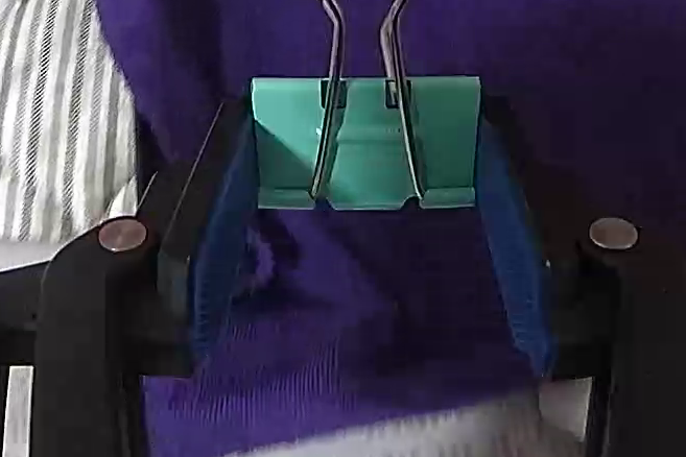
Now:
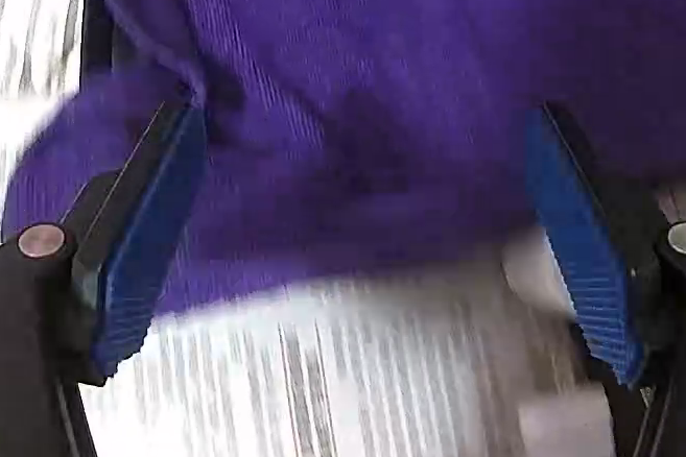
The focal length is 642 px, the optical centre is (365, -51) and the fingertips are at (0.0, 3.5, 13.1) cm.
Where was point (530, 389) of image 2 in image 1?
out of view
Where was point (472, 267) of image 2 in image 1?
[510, 403]
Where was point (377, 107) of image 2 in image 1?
[423, 255]
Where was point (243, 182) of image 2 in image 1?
[303, 330]
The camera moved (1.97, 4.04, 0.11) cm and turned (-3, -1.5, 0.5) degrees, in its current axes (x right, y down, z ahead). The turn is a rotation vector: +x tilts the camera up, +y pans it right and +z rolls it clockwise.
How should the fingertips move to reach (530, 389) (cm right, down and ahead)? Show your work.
In image 1: out of view, so can't triangulate
Estimated depth ≈ 14.1 cm
Right of the camera ≈ 4.5 cm
Down from the camera ≈ 12.0 cm
From the fingertips = (right, down, depth) - fingertips = (4.5, 12.0, 14.1) - (0.0, 3.5, 13.1) = (4.5, 8.5, 1.0) cm
Would closing now pinch that exact spot? no
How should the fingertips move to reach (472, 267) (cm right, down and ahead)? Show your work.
In image 1: (510, 403)
Lens distortion: too large to triangulate
Estimated depth ≈ 16.3 cm
Right of the camera ≈ 3.0 cm
Down from the camera ≈ 8.9 cm
From the fingertips = (right, down, depth) - fingertips = (3.0, 8.9, 16.3) - (0.0, 3.5, 13.1) = (3.0, 5.4, 3.2) cm
Would closing now pinch that exact spot? no
